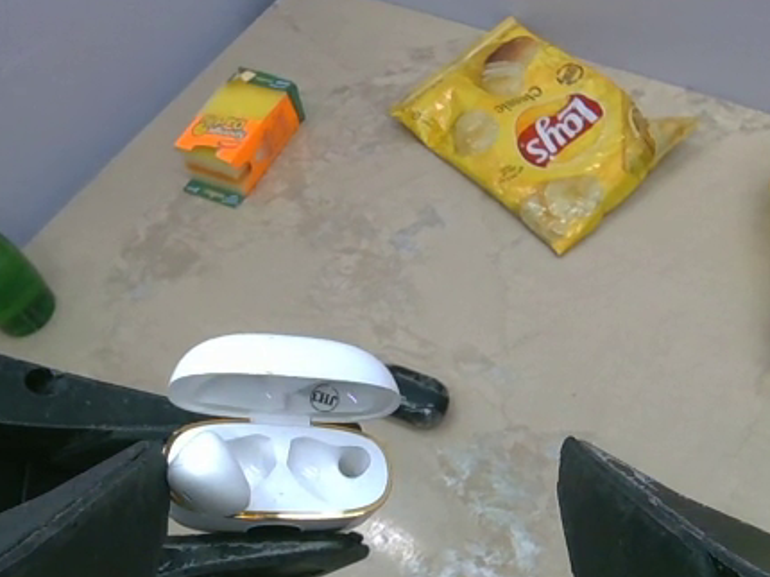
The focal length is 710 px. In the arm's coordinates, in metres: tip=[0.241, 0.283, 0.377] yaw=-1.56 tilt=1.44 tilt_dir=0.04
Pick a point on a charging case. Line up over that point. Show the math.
Charging case: at (271, 468)
Where the gripper would land: (378, 487)
Offset right in the picture ≈ -0.023 m
Offset up in the picture ≈ 0.002 m
Picture right, in the arm's axes = (cos(yaw), sin(yaw)) = (cos(-1.56), sin(-1.56)) = (0.011, -1.000)
Picture up, in the arm's axes = (-sin(yaw), cos(yaw)) = (1.000, 0.011)
Move = offset right * picture right + offset up * picture up = -0.023 * (0.011, -1.000) + 0.002 * (1.000, 0.011) = (0.002, 0.023) m
Goal = tip + move = (0.241, 0.283) + (0.002, 0.023) = (0.243, 0.306) m
Length of the move = sqrt(0.002^2 + 0.023^2) = 0.023 m
Lined up already (within 0.02 m)? 0.023 >= 0.02, so no
